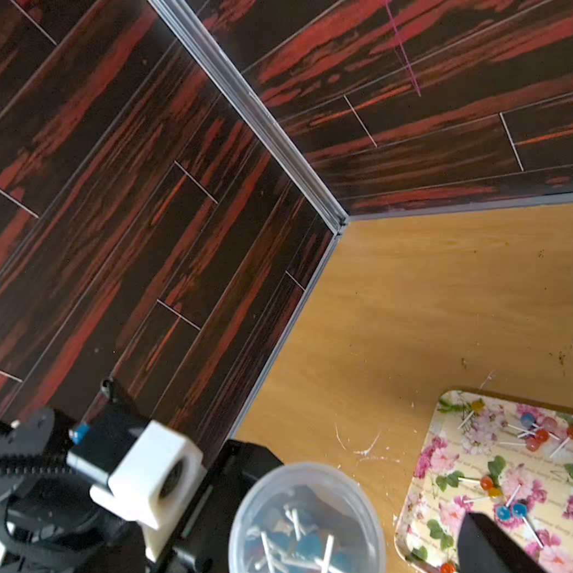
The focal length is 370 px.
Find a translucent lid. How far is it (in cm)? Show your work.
Position in the image: (306, 551)
Edge pixels: (230, 569), (384, 546)
Size in the image = sqrt((384 - 230)^2 + (569 - 546)^2) = 156 px
Real size: about 5.4 cm
Distance = focal length * real size / size in the image = 370 * 5.4 / 156 = 12.8 cm
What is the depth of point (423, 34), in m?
0.479
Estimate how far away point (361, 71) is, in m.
0.573
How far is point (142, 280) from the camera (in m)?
0.708
